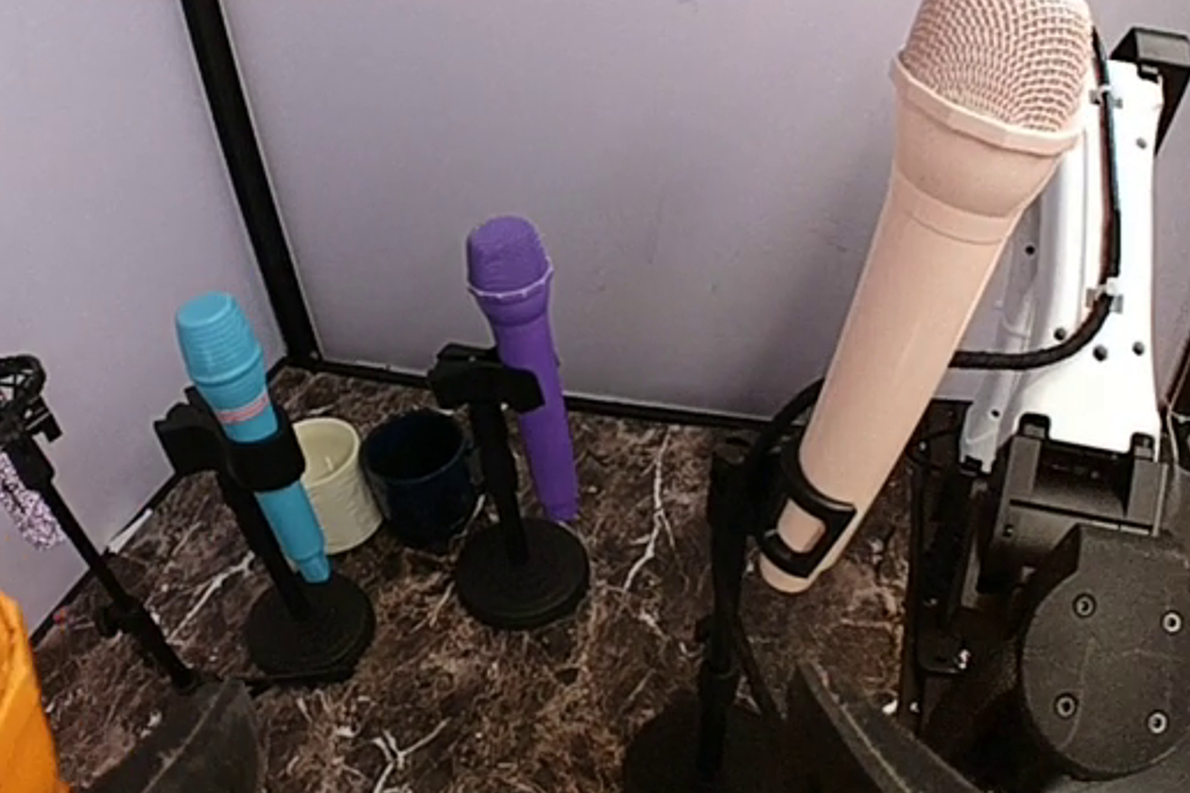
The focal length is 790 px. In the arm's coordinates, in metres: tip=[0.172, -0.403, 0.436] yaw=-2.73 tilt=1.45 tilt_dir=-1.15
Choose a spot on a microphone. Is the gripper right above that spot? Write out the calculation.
Microphone: pixel (992, 68)
Where the gripper would land: below the picture
Offset right in the picture: about 0.112 m
Offset up in the picture: about 0.099 m
Picture right, in the arm's axes = (cos(yaw), sin(yaw)) = (cos(-2.73), sin(-2.73)) = (-0.916, -0.400)
Picture up, in the arm's axes = (-sin(yaw), cos(yaw)) = (0.400, -0.916)
Move = offset right * picture right + offset up * picture up = 0.112 * (-0.916, -0.400) + 0.099 * (0.400, -0.916) = (-0.063, -0.135) m
Target = tip + move = (0.172, -0.403) + (-0.063, -0.135) = (0.109, -0.538) m
Length of the move = sqrt((-0.063)^2 + (-0.135)^2) = 0.149 m
Lined up (within 0.02 m)? 0.149 >= 0.02, so no
